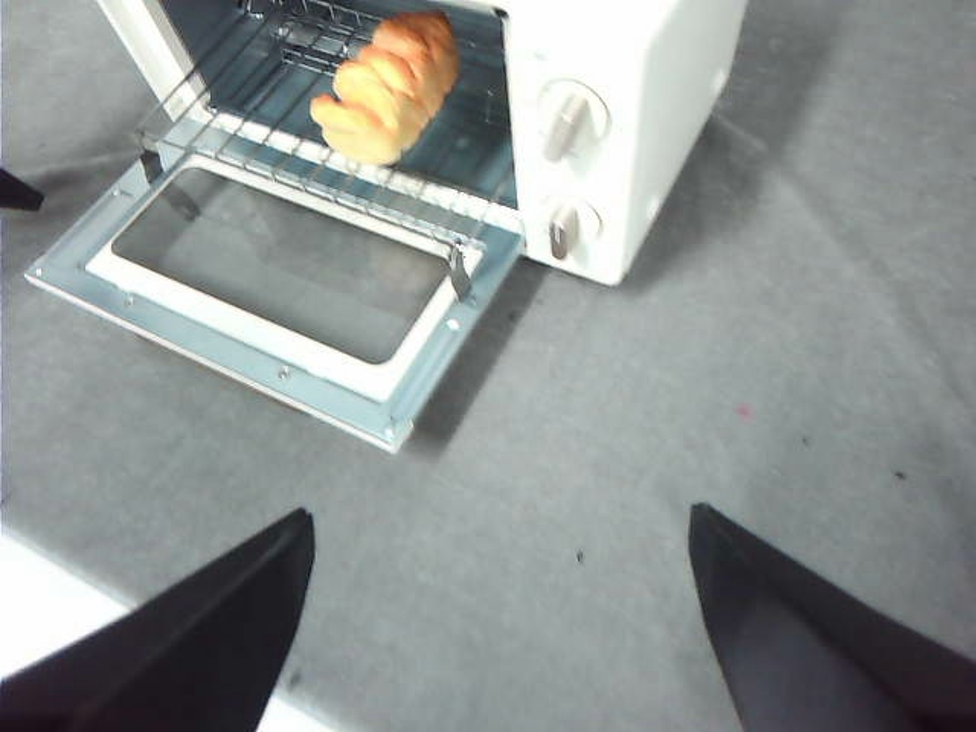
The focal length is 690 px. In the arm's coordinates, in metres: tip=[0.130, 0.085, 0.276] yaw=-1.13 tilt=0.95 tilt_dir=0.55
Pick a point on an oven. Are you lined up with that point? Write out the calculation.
Oven: at (639, 92)
Spot straight below the gripper: (569, 707)
Gap right in the image ≈ 0.049 m
Gap up in the image ≈ 0.226 m
Image right, in the arm's axes = (cos(yaw), sin(yaw)) = (cos(-1.13), sin(-1.13)) = (0.427, -0.904)
Image up, in the arm's axes = (-sin(yaw), cos(yaw)) = (0.904, 0.427)
Move = gap right × image right + gap up × image up = 0.049 × (0.427, -0.904) + 0.226 × (0.904, 0.427) = (0.225, 0.052) m
New position = tip + move = (0.130, 0.085) + (0.225, 0.052) = (0.355, 0.137) m
Length of the move = √(0.225² + 0.052²) = 0.231 m
Lined up (within 0.02 m)? 0.231 ≥ 0.02, so no
